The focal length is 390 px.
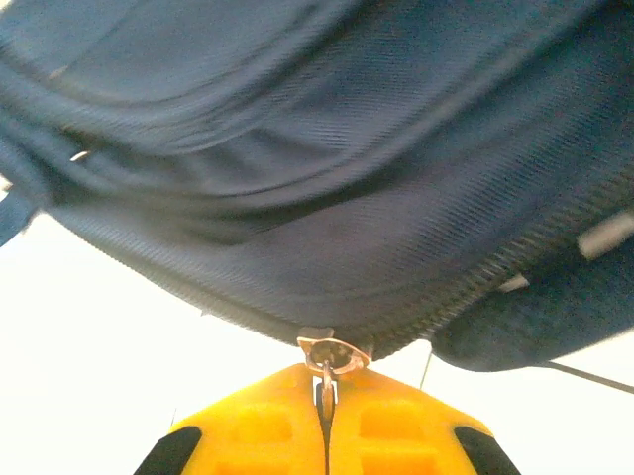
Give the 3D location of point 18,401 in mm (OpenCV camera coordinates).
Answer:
(-149, 80, 193)

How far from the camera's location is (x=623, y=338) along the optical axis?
14.5cm

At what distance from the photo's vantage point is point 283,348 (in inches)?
6.62

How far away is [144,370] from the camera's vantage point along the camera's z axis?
0.180 m

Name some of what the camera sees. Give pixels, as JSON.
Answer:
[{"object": "zip teeth", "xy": [475, 289]}]

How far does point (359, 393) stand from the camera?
0.075 meters

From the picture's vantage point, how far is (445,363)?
15.6cm

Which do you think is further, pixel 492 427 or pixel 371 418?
pixel 492 427

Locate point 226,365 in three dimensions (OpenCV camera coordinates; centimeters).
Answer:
(-4.0, 5.5, 17.3)

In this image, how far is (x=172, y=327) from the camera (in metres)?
0.177

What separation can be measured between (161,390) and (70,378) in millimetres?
49

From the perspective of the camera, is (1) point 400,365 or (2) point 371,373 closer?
(2) point 371,373

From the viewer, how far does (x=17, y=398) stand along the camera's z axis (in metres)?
0.193

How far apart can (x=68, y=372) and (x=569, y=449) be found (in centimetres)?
22.1

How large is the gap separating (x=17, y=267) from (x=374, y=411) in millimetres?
202

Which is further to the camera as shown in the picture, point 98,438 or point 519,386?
point 98,438

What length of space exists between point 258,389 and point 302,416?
1.4 centimetres

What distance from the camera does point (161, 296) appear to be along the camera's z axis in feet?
0.583
